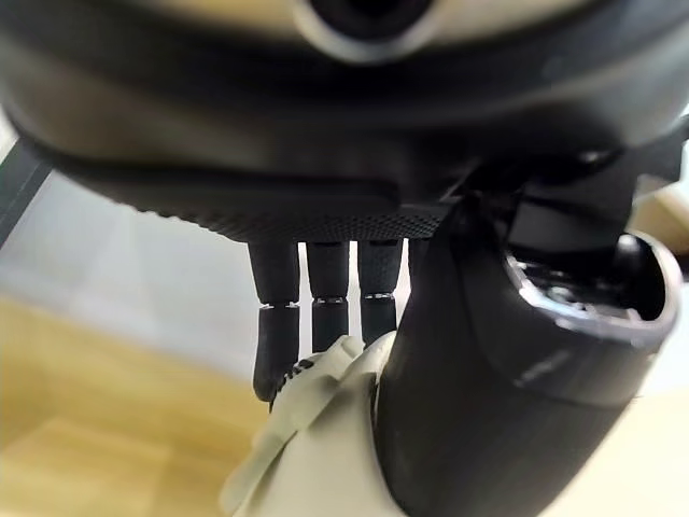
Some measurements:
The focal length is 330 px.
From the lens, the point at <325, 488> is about 0.08 metres away.
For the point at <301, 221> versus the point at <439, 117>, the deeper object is the point at <301, 221>.
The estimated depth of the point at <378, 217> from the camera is 0.08 metres.
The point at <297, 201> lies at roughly 0.06 metres from the camera.
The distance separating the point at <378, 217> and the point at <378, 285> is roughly 0.08 metres.
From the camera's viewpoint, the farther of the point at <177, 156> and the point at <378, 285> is the point at <378, 285>.
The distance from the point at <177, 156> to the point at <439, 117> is 0.04 metres.
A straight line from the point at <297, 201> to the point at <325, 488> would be 0.07 metres long.
